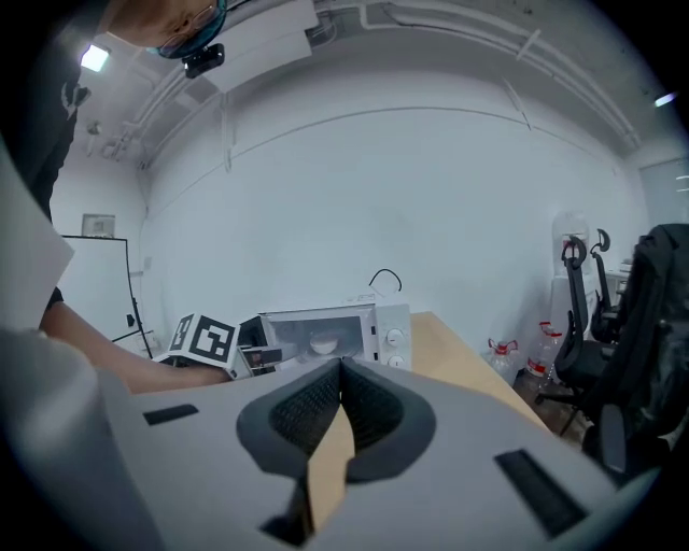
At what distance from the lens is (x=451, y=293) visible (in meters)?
0.83

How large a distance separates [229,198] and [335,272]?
98.5 centimetres

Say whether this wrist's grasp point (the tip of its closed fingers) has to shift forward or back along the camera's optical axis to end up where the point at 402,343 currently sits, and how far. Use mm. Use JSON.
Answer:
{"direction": "forward", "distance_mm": 244}

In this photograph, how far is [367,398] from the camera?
3.02 inches

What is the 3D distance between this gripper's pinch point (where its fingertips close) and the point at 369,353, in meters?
0.34

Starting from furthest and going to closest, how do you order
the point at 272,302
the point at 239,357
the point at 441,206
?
the point at 272,302 > the point at 441,206 > the point at 239,357

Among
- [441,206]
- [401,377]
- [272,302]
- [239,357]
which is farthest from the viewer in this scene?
[272,302]

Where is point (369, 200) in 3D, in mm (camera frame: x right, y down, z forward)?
(143, -429, 856)

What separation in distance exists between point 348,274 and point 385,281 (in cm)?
22.6

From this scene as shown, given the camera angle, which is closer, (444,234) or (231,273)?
(444,234)

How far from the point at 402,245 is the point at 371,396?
867mm

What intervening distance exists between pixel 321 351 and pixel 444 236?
84.4 cm

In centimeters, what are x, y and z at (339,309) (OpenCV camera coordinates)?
(-1.2, 8.2, 40.6)

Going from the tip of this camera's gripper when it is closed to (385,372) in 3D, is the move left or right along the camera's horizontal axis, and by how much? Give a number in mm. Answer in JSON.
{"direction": "right", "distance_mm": 32}

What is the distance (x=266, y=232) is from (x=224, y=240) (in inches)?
15.57

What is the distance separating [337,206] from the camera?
0.89 meters

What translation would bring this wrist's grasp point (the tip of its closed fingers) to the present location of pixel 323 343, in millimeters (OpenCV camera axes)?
(-60, 163, 395)

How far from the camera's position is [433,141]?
2.464ft

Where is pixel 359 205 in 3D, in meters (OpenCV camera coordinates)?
(0.083, -0.407, 0.868)

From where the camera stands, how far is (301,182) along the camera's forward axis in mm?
906

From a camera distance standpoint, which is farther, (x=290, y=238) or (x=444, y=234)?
(x=290, y=238)

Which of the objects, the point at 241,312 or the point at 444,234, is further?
the point at 241,312

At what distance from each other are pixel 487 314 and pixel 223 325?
1.21m

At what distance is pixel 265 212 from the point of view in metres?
0.96

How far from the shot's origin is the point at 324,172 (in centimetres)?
87.9

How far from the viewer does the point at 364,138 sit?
81.8 cm

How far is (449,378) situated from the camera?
353mm
